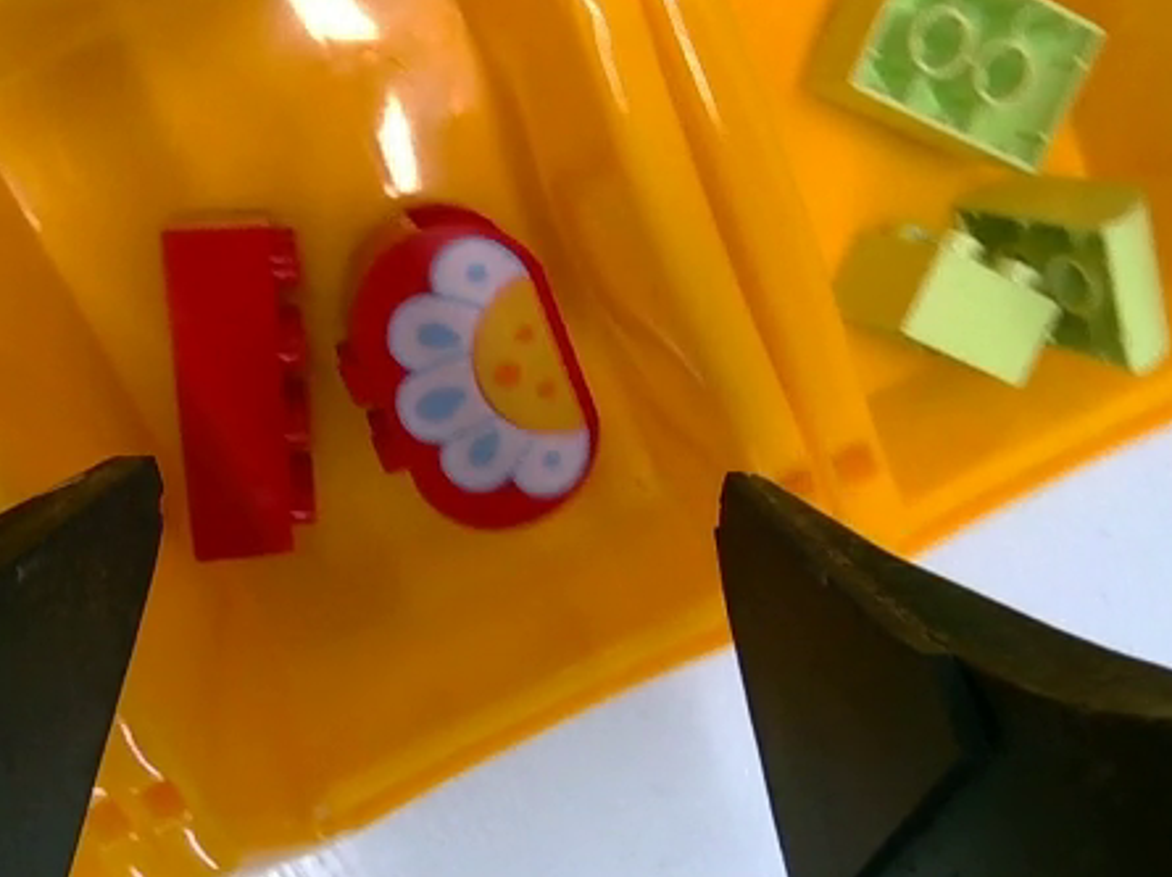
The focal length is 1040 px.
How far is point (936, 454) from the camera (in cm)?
21.6
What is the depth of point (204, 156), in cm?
20.9
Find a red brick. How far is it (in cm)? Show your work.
Pixel: (235, 391)
Endpoints: (228, 225), (258, 553)
Size in pixels = sqrt((258 - 228)^2 + (553 - 225)^2) = 329 px
True size ≈ 6.3 cm
Depth = focal length * true size / size in pixels = 1040 * 6.3 / 329 = 19.9 cm
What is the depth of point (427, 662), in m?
0.226
